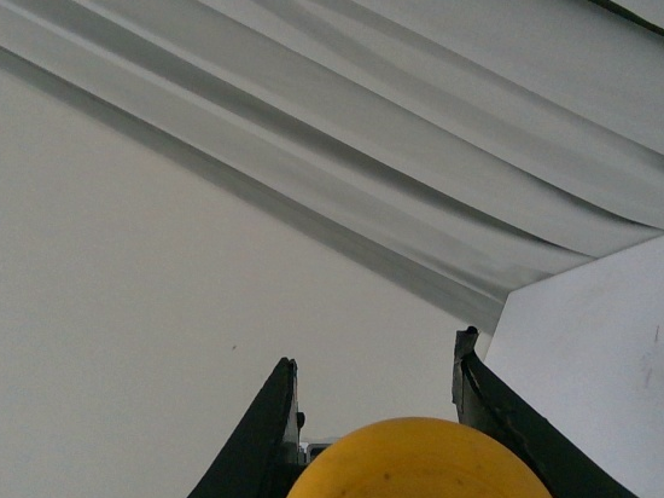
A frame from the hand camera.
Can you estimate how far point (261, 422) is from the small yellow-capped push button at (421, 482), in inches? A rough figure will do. Just about 1 in.
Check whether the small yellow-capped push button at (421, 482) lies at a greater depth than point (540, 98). No
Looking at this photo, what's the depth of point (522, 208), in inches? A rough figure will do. The depth is 25 in.
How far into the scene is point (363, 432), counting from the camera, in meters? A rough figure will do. Looks like 0.07 m.
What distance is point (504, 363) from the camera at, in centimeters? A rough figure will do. 79 cm from the camera.
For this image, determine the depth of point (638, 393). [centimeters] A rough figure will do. It's 50 cm away.
